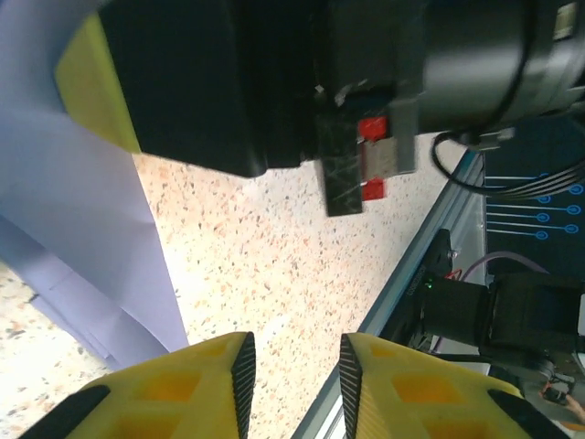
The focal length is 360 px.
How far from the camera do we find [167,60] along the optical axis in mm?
89

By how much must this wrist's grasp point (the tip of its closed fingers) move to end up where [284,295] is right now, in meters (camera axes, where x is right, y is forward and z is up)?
(-0.006, 0.124, -0.013)

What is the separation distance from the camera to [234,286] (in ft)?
0.605

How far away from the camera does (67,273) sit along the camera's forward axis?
12.2cm

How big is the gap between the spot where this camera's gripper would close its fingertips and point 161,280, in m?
0.082

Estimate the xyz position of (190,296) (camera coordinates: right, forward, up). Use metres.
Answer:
(-0.047, 0.164, -0.036)

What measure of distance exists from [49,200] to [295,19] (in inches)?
3.78

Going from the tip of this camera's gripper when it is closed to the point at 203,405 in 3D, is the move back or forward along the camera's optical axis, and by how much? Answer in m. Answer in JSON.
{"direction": "back", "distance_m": 0.036}

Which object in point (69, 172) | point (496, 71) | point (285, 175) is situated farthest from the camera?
point (285, 175)

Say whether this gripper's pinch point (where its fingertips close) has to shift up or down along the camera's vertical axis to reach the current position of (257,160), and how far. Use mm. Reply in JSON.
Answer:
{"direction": "up", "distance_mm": 51}

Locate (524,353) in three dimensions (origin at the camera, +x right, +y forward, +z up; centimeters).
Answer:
(19.5, 29.6, -11.3)

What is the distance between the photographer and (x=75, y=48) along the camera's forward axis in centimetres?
9.5

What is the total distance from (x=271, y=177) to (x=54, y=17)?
0.115 m

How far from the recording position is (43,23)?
4.33 inches

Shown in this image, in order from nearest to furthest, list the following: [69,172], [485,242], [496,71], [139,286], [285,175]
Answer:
[496,71] → [69,172] → [139,286] → [285,175] → [485,242]

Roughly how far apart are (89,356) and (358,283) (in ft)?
0.675

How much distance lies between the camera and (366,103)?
0.072 m

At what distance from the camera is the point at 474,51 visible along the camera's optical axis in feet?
0.287

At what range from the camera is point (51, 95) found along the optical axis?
11.4 cm

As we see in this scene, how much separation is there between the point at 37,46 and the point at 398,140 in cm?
11.3

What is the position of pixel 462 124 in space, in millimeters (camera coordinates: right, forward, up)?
(51, 105, 28)

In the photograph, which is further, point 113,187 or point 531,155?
point 531,155

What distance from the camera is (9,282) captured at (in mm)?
110

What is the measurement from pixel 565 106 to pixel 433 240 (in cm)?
34.1

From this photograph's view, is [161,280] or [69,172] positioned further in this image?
[161,280]

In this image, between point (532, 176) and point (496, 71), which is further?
point (532, 176)

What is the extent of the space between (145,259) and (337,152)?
10.2 cm
